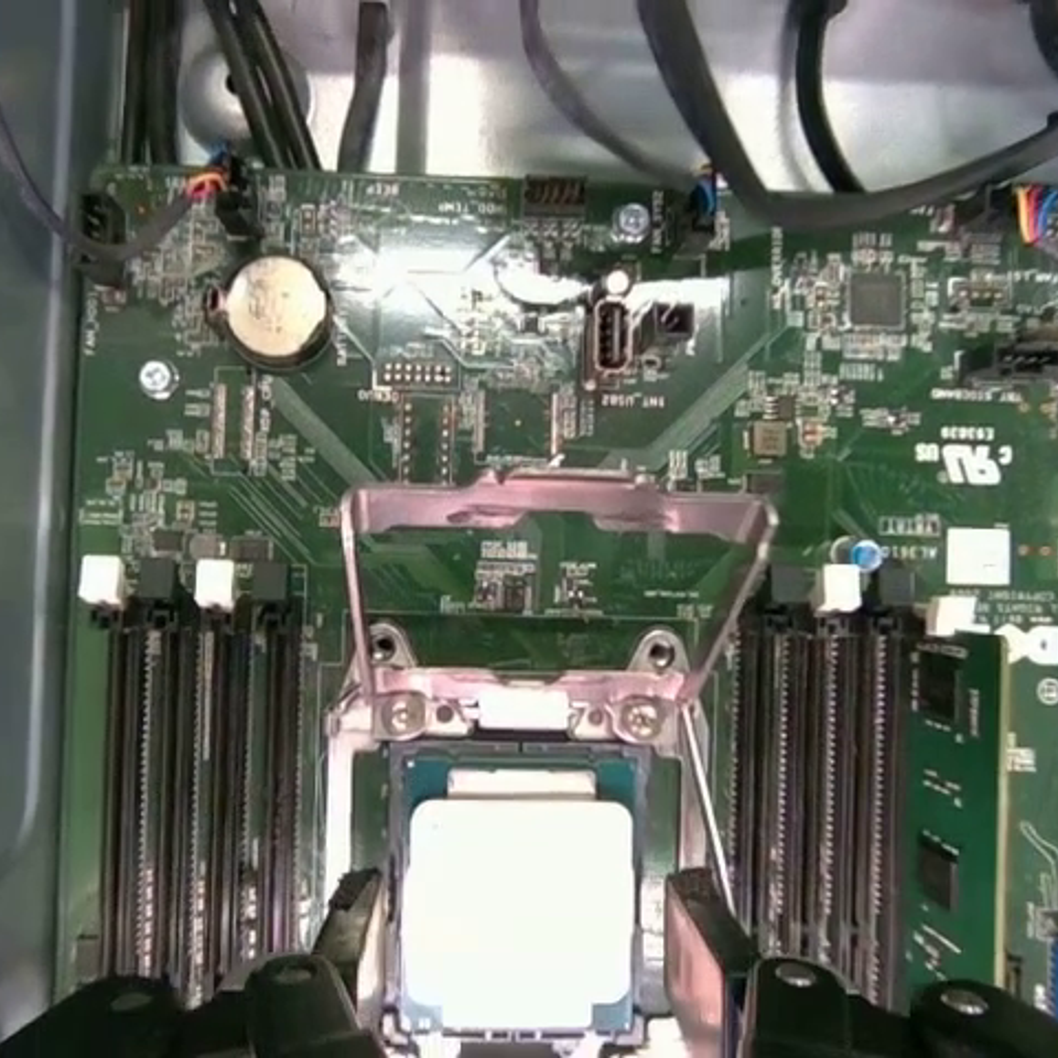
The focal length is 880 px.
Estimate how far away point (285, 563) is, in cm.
15.8
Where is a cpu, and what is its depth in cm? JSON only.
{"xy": [516, 918], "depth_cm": 16.6}
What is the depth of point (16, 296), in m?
0.154
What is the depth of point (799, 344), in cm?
18.0
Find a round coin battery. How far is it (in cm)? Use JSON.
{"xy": [272, 305], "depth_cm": 17.1}
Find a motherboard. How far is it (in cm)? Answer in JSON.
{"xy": [435, 375], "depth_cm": 17.8}
